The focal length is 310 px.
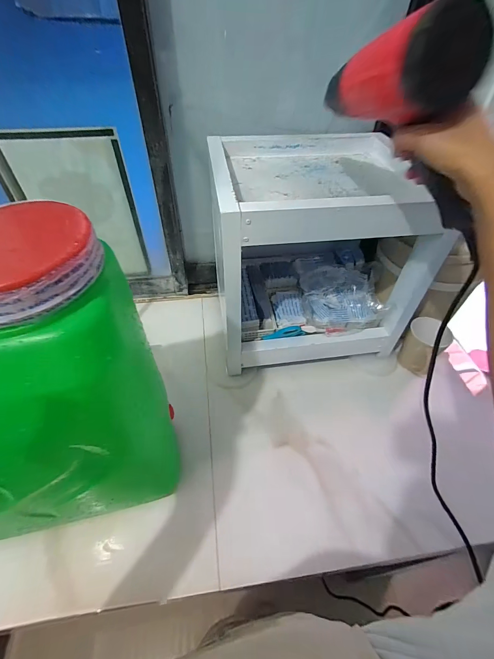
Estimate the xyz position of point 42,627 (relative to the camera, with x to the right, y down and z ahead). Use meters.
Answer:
(-0.646, 0.940, 0.968)

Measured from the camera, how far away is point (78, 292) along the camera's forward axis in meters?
0.23

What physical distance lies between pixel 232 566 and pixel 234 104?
0.78 m

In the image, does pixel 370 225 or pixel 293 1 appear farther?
pixel 293 1

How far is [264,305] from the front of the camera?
25.72 inches

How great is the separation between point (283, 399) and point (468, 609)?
421mm

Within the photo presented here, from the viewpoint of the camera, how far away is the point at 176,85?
544 mm

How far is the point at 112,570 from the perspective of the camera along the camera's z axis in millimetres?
435

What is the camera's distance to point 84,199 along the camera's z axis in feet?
2.03

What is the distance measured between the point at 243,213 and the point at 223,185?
7.9 cm

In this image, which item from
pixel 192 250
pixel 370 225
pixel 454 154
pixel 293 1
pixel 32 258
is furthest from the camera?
pixel 192 250

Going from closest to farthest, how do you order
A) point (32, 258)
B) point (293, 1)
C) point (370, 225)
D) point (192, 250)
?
1. point (32, 258)
2. point (370, 225)
3. point (293, 1)
4. point (192, 250)

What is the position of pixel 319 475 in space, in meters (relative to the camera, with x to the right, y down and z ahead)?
(0.124, 0.250, 0.523)

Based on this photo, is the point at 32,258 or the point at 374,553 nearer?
the point at 32,258

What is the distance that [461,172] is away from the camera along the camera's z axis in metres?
0.27

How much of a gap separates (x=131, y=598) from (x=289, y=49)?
35.34 inches

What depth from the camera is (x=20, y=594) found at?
1.364 ft

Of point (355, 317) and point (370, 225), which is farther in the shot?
point (355, 317)

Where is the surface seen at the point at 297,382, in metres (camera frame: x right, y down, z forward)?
(0.106, 0.112, 0.643)

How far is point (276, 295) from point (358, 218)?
0.26 m

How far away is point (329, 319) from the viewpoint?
2.022 ft

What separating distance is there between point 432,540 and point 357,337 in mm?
349

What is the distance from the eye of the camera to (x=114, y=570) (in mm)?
435
